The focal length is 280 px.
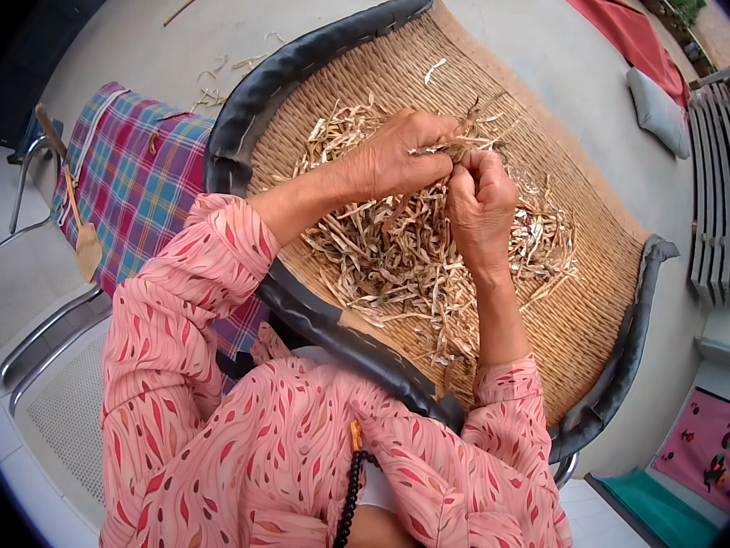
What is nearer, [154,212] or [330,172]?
[330,172]

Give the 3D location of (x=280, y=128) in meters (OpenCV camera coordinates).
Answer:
(-0.107, -0.181, 0.306)

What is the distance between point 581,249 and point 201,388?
0.578 meters

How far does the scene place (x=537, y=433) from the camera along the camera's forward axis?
22.6 centimetres

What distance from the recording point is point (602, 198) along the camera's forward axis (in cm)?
38.2

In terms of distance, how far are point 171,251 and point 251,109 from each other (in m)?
0.168

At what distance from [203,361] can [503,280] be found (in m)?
0.262

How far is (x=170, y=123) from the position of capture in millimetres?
436

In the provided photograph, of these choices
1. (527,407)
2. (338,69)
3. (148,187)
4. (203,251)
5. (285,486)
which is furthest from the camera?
(148,187)

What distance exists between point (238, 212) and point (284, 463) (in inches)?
7.37

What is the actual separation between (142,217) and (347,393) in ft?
1.820

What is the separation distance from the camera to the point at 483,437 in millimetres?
247

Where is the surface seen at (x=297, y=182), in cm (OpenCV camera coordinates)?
(-5.1, -6.7, 19.7)

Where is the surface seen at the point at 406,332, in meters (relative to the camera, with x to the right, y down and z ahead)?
(0.061, 0.086, 0.409)

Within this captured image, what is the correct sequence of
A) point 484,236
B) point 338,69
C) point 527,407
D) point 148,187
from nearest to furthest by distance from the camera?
point 484,236 → point 527,407 → point 338,69 → point 148,187

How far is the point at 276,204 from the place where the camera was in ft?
0.633

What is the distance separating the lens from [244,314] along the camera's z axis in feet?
1.674

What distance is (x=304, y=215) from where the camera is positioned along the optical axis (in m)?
0.202

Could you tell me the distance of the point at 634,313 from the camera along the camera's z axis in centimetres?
30.9

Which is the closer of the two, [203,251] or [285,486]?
[285,486]

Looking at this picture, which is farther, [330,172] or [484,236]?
[484,236]

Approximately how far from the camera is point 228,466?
12.7cm

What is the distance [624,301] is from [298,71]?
614 millimetres
